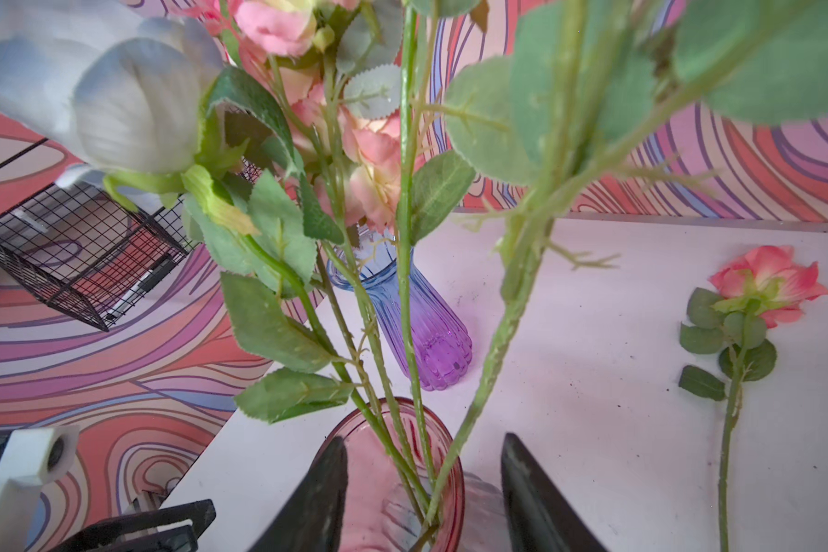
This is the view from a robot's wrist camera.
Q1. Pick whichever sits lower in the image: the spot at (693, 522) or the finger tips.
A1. The spot at (693, 522)

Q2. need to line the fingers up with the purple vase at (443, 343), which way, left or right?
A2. Right

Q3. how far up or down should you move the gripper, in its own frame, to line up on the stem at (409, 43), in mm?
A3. 108 mm up

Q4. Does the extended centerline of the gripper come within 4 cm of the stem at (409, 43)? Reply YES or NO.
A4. NO

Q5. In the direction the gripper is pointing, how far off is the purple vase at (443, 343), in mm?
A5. 239 mm

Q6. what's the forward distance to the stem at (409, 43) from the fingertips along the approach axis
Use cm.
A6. 7.4 cm

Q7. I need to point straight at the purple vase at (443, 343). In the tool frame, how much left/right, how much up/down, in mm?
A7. 34 mm right / 152 mm down

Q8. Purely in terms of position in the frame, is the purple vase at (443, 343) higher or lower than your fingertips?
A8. Higher

